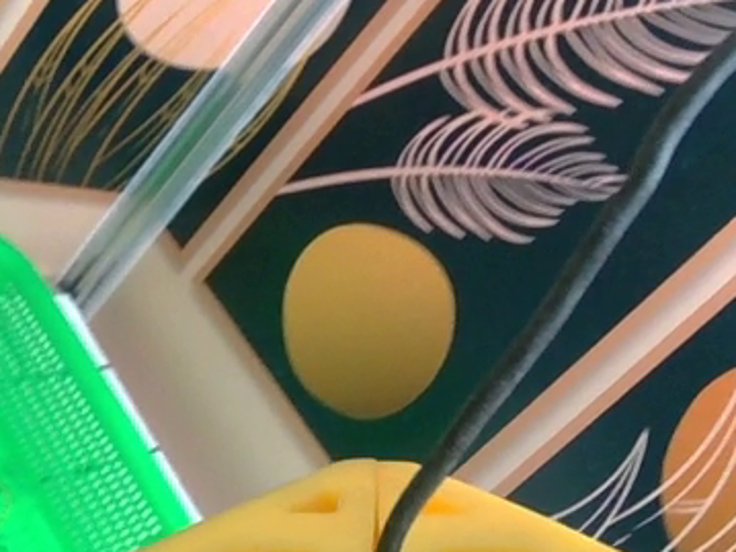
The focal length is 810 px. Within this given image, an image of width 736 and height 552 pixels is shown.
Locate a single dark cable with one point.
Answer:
(618, 222)

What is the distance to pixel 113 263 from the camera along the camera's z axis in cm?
88.4

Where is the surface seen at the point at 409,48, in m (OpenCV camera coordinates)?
(0.038, -0.208, 0.726)

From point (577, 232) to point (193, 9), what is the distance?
0.382 meters

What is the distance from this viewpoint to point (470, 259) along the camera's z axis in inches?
27.62

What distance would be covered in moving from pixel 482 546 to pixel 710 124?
0.601 m

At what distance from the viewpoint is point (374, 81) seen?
745 mm

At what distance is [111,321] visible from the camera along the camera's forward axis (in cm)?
90.3

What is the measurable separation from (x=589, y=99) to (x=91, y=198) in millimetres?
495

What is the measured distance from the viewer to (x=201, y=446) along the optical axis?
84.3cm

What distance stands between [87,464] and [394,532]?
24.19 inches

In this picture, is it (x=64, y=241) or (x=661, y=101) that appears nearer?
(x=661, y=101)

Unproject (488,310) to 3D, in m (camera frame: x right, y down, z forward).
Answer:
(0.103, 0.028, 0.695)

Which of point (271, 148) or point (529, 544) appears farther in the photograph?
point (271, 148)

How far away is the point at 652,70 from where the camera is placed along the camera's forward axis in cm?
62.2

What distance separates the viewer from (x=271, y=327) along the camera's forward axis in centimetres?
80.5

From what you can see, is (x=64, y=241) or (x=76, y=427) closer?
(x=76, y=427)

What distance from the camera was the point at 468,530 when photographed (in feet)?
0.251
